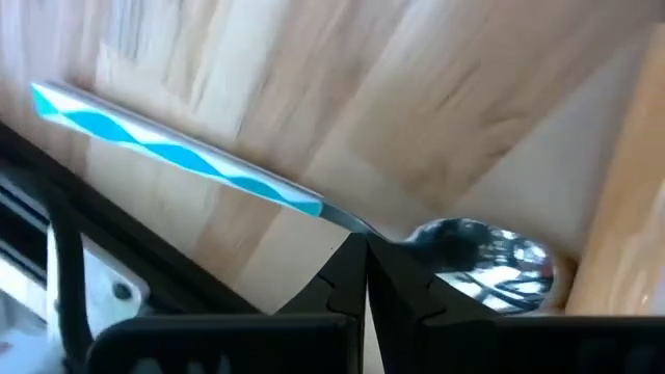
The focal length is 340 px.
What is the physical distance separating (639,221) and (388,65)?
71 millimetres

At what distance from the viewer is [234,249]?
13.7 centimetres

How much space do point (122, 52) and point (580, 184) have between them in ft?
0.458

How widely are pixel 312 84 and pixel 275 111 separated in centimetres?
1.5

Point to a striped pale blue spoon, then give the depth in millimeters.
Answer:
(187,156), 114 millimeters

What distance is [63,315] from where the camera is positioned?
13.1cm

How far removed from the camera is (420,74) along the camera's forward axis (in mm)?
84

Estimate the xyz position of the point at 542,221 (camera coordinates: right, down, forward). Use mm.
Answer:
(57, 9, 92)

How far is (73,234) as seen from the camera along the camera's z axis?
0.134 meters

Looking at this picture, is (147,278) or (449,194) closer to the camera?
(449,194)

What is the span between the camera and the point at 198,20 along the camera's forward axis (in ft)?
0.311

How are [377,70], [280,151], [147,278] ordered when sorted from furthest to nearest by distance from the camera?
[147,278], [280,151], [377,70]

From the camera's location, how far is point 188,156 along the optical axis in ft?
0.374

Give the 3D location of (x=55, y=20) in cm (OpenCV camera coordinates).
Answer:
(-9.2, -5.6, 11.0)

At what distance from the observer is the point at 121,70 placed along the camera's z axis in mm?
111

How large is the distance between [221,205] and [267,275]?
3.5cm

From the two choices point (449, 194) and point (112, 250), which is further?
point (112, 250)

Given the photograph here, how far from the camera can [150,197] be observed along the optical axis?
0.137 m
